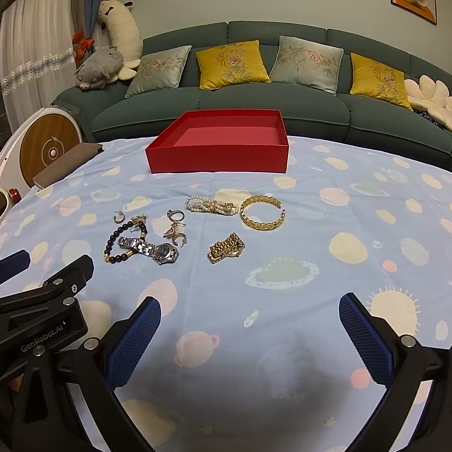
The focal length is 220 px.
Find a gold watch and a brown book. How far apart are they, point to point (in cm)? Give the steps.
Gold watch: pixel (226, 247), depth ~ 24.0 cm
Brown book: pixel (66, 162), depth ~ 42.0 cm
Difference in the image plane ~ 50.9 cm
Depth difference = 42.0 - 24.0 = 18.0 cm
Distance = sqrt(difference in the image plane**2 + depth difference**2) = sqrt(50.9**2 + 18.0**2) = 54.0 cm
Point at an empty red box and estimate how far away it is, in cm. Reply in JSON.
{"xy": [217, 157], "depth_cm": 33.5}
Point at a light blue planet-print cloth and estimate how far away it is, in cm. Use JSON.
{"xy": [373, 250], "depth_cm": 23.3}
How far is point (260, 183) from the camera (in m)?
0.328
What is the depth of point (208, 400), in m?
0.130
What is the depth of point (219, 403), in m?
0.128
